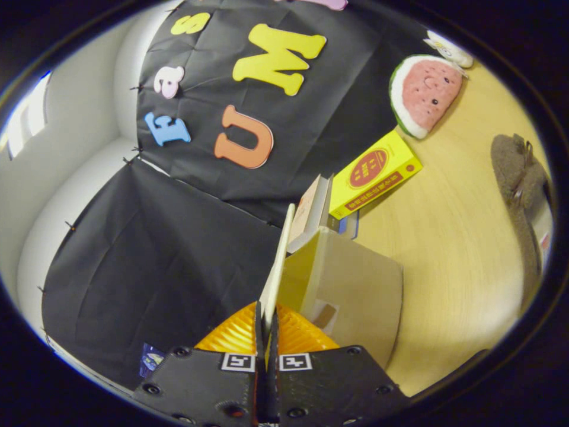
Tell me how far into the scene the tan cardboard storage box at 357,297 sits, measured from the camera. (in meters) Around 0.184 m
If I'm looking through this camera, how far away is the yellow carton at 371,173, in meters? Around 0.436 m
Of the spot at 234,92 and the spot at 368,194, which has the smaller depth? The spot at 368,194
